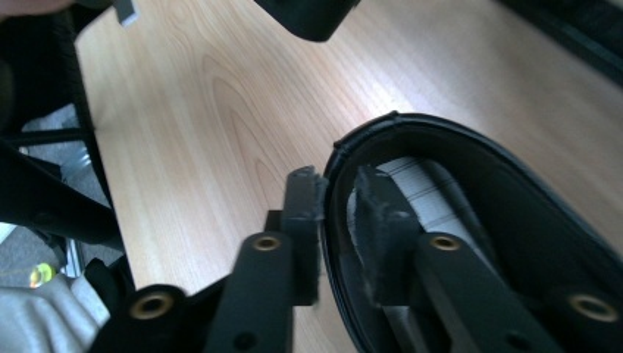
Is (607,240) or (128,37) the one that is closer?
(607,240)

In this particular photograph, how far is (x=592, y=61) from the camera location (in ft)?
0.575

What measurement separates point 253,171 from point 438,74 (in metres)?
0.140

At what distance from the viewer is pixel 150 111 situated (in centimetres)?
28.0

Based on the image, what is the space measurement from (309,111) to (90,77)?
9.76 inches

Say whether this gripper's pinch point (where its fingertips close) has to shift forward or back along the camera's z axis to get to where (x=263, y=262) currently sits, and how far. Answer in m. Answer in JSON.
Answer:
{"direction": "back", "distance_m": 0.048}

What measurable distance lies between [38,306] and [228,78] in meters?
0.234

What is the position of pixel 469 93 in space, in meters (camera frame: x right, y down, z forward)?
(0.098, -0.051, 0.196)

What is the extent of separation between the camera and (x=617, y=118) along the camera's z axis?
0.548 feet

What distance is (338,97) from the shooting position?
0.733 feet

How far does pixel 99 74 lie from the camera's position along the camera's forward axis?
31.8cm

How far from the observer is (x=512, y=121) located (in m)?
0.183

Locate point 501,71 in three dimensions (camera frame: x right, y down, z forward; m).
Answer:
(0.116, -0.064, 0.193)

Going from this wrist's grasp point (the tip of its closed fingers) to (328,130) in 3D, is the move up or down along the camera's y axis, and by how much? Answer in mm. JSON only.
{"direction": "up", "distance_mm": 38}

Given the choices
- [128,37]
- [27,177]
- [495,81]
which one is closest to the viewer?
[495,81]

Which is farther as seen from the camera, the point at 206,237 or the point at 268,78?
the point at 268,78

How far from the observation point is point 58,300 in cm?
26.0

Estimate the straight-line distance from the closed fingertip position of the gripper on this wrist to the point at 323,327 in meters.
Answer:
0.108

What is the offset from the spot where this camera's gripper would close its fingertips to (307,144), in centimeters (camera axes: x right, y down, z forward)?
(-1.1, -2.8, 10.8)

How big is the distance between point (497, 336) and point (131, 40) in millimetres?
376

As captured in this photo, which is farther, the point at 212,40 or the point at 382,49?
the point at 212,40

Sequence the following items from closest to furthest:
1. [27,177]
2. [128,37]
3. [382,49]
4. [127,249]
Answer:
[382,49] < [127,249] < [27,177] < [128,37]

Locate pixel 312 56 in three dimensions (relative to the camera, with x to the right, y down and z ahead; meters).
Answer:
(0.001, -0.090, 0.241)

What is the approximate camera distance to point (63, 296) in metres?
0.265

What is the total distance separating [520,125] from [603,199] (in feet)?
0.175

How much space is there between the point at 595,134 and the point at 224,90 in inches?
9.61

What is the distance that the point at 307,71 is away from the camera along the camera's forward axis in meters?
0.238
